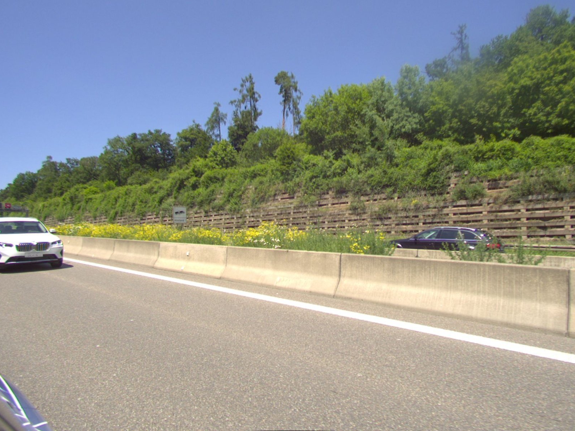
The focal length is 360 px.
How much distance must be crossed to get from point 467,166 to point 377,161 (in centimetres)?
774

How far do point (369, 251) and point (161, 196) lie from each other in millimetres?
56114

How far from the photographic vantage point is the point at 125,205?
222 ft

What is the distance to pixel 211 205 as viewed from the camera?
49043 mm

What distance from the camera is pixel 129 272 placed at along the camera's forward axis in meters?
10.8

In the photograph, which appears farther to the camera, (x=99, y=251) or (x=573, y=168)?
(x=573, y=168)

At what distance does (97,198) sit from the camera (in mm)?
78844

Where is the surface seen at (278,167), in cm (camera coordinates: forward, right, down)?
(4131, -101, -543)

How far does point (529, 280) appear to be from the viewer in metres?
4.72

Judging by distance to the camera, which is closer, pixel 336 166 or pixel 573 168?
pixel 573 168

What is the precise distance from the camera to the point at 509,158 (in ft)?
86.1

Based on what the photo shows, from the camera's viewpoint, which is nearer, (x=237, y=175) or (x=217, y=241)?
(x=217, y=241)

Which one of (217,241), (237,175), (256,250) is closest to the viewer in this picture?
(256,250)

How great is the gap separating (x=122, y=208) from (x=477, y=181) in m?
61.5

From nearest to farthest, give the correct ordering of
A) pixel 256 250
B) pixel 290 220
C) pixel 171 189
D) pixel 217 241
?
pixel 256 250
pixel 217 241
pixel 290 220
pixel 171 189

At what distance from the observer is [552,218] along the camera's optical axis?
76.6 feet

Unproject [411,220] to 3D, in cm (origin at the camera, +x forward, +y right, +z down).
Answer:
(2947, 1028, 43)

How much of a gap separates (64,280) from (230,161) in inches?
2122

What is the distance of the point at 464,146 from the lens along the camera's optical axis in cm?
3500

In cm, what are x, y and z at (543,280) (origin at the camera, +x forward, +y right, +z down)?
(461, 334, 83)

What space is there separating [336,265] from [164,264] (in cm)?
633

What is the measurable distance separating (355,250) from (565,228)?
21826 millimetres

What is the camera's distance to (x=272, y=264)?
7.98 m
